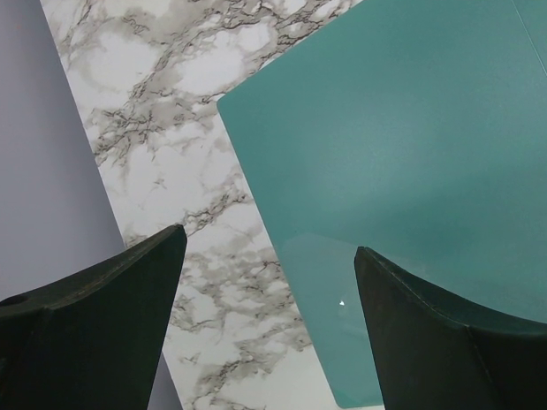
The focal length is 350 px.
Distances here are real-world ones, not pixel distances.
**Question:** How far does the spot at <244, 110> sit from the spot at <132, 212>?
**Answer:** 185mm

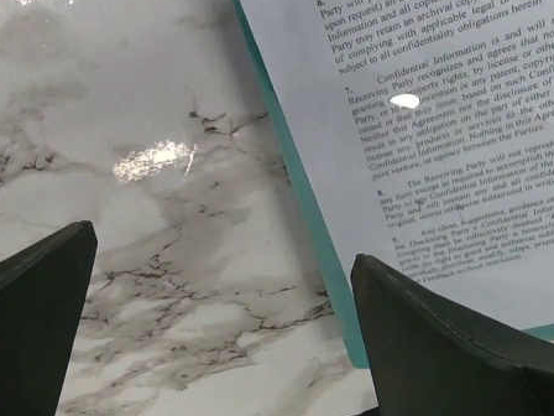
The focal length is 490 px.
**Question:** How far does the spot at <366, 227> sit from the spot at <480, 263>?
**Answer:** 59mm

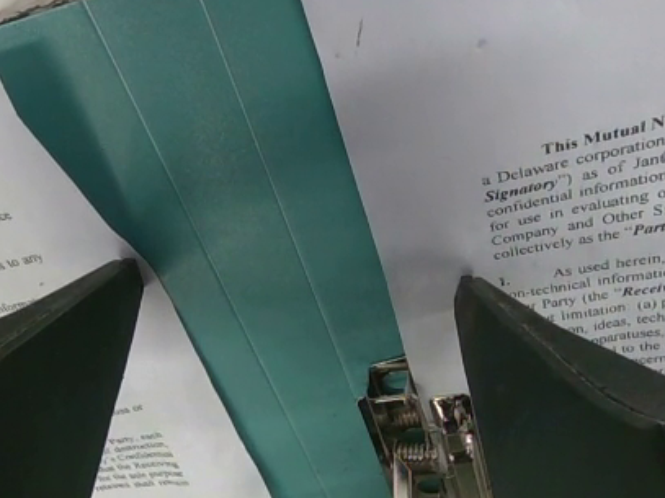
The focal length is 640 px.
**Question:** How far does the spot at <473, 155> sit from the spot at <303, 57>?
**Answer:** 40mm

